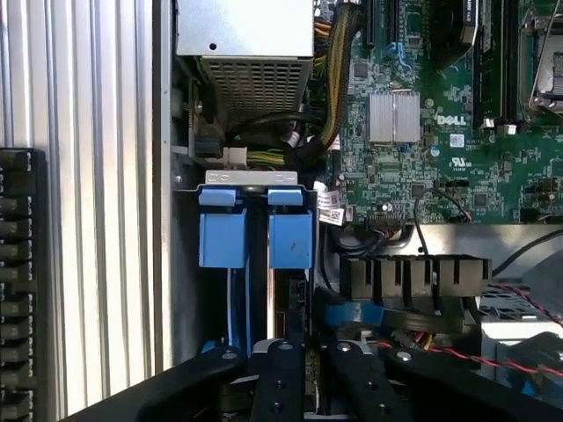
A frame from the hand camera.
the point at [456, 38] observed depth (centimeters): 24.5
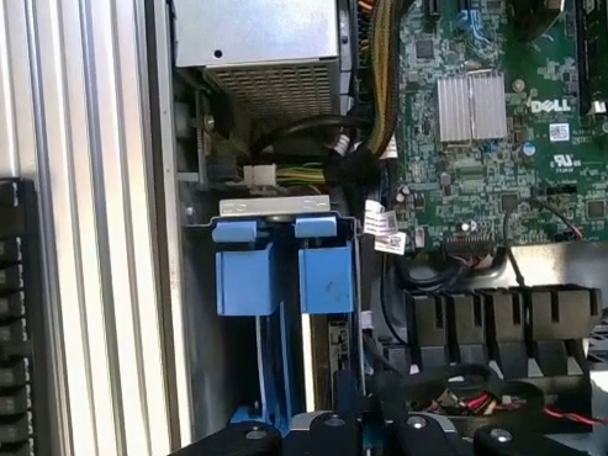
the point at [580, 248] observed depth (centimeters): 33.0
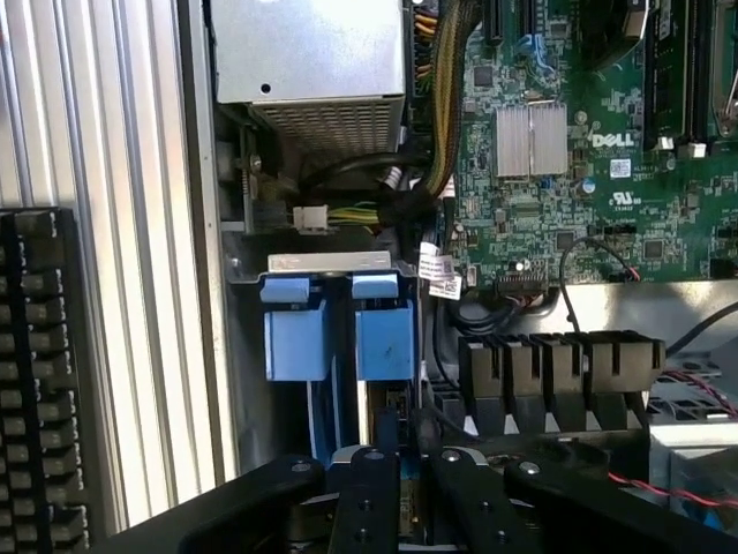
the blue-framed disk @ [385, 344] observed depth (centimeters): 16.7
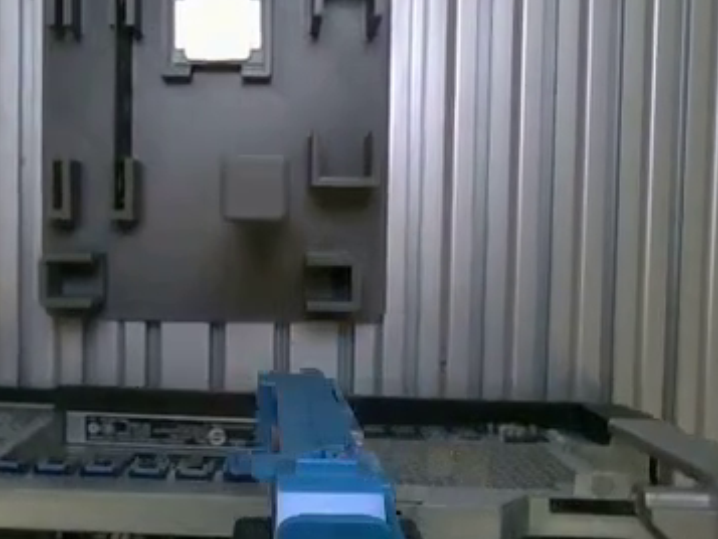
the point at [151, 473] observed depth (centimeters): 33.6
